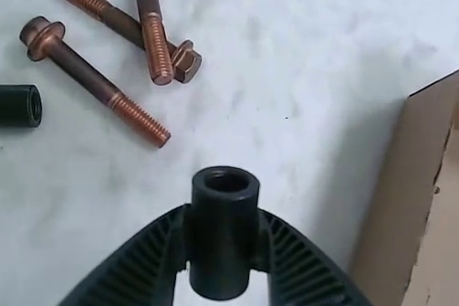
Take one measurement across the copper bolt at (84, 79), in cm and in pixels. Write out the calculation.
Real size ≈ 6.3 cm
Endpoints: (28, 23), (134, 129)
Apparent size = √((134 − 28)² + (129 − 23)²) = 150 px
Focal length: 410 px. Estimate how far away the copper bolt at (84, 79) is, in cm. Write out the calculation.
Distance from the camera = focal length × real size ÷ apparent size = 410 × 6.3 ÷ 150 = 17.2 cm
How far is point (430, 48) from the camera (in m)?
0.225
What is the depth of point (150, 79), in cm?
19.8
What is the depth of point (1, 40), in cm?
19.0
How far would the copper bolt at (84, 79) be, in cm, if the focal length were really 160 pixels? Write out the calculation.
Distance from the camera = focal length × real size ÷ apparent size = 160 × 6.3 ÷ 150 = 6.7 cm
